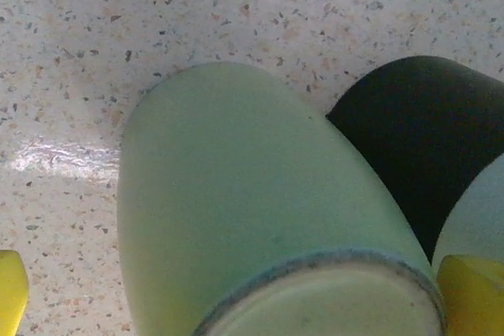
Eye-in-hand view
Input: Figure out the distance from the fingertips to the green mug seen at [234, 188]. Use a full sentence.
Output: The distance separating the green mug seen at [234, 188] from the fingertips is 2.2 centimetres.
